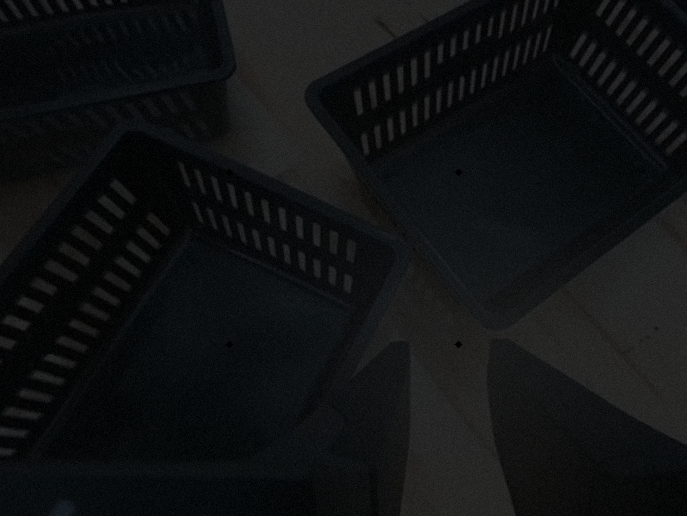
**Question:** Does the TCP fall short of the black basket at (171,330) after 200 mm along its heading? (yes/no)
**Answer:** No.

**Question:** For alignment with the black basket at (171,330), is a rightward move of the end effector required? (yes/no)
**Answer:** No.

